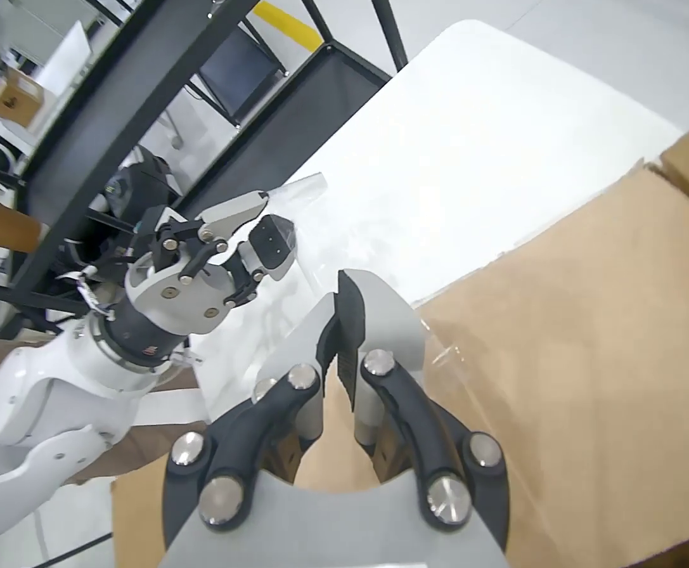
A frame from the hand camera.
Point (268,158) lies at roughly 29.8 inches from the camera.
Along the camera's viewing axis, point (229,162) is 32.2 inches out.
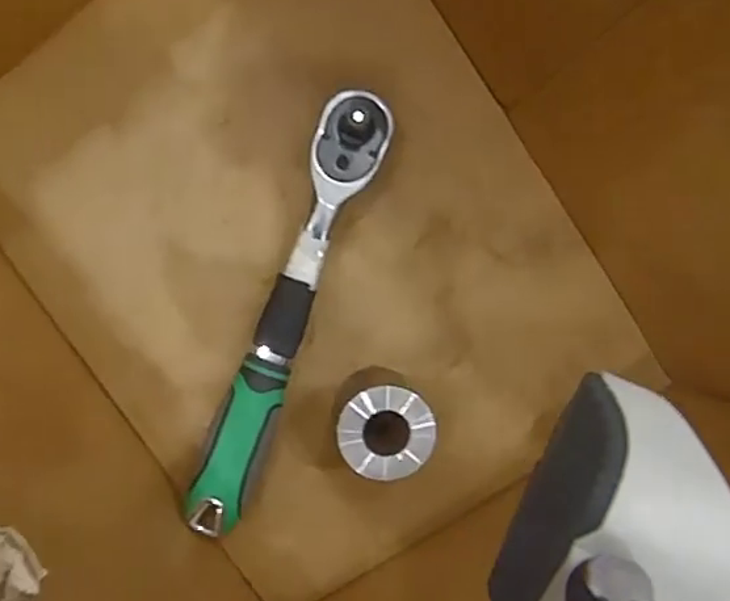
The metal socket located at (384,437) lies at roughly 10.7 inches from the camera.
Along the camera's viewing axis, the ratchet wrench located at (297,322) is 10.9 inches out.
